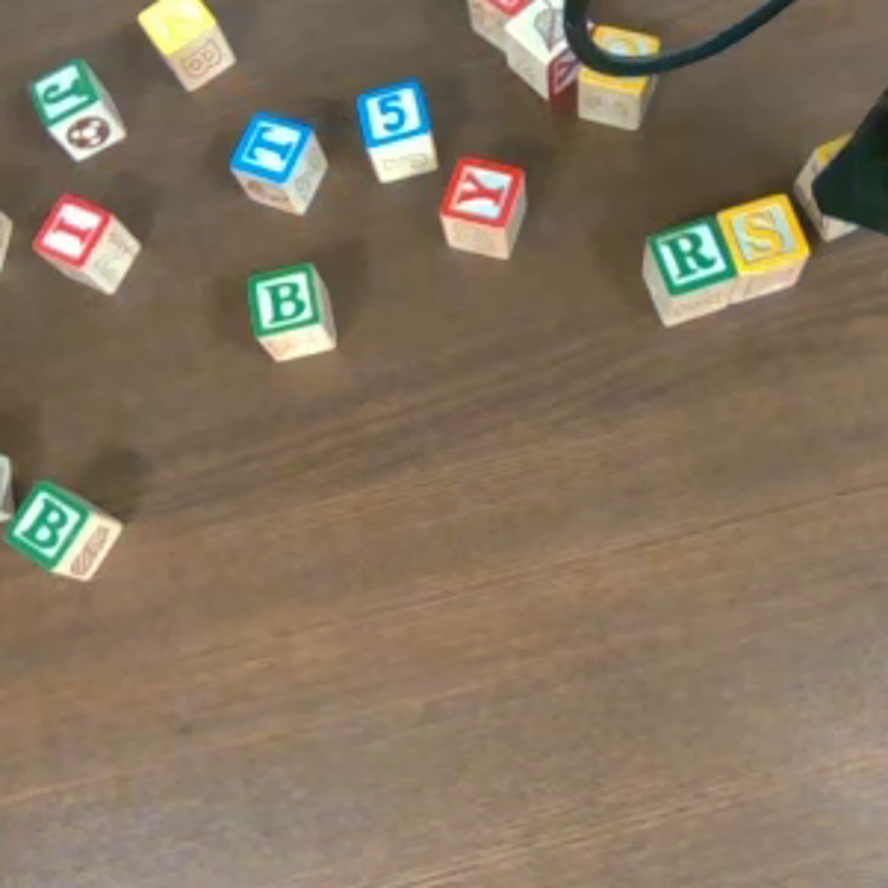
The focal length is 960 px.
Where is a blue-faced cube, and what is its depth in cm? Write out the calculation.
Location: (275, 163)
Endpoints: (236, 147), (323, 176)
Size in the image = sqrt((323 - 236)^2 + (176 - 147)^2) = 92 px
Real size ≈ 4.2 cm
Depth = focal length * real size / size in the image = 960 * 4.2 / 92 = 43.8 cm
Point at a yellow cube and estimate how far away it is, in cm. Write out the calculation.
Location: (762, 228)
Endpoints: (751, 205), (776, 290)
Size in the image = sqrt((776 - 751)^2 + (290 - 205)^2) = 89 px
Real size ≈ 3.8 cm
Depth = focal length * real size / size in the image = 960 * 3.8 / 89 = 41.0 cm
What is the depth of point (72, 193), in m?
0.483
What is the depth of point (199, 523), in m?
0.429
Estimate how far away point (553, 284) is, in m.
0.436
